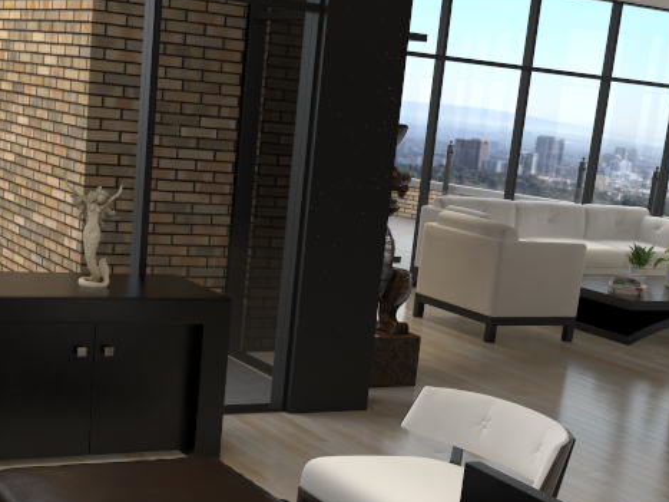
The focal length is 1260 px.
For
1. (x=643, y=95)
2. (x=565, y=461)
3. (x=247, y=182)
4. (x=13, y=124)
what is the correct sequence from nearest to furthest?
(x=565, y=461) → (x=13, y=124) → (x=247, y=182) → (x=643, y=95)

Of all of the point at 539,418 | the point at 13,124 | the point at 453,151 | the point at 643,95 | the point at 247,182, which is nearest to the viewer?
the point at 539,418

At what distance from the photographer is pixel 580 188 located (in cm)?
1277

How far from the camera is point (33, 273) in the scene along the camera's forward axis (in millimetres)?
5698

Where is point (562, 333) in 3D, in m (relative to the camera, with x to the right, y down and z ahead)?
(1.74, 0.63, 9.72)

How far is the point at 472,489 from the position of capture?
10.8ft

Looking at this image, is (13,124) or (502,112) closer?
(13,124)

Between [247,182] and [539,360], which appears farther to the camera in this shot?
[539,360]

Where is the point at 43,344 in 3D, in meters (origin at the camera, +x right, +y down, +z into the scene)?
(-1.21, 0.39, 5.25)

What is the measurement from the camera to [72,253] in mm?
6000

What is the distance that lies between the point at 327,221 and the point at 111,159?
117 centimetres

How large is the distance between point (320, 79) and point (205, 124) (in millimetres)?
619

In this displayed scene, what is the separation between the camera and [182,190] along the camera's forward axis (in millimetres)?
6243

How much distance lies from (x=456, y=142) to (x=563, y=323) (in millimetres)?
2810

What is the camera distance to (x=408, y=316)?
10.1 meters

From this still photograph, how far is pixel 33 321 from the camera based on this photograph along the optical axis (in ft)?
16.8

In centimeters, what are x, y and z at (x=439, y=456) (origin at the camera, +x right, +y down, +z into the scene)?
(51, 99, 609)

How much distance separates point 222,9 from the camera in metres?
6.21

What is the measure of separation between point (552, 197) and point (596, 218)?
0.49 meters

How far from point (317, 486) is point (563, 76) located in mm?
8806

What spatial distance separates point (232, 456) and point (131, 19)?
204cm

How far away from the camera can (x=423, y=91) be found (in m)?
11.6

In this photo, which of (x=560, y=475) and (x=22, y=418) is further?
(x=22, y=418)
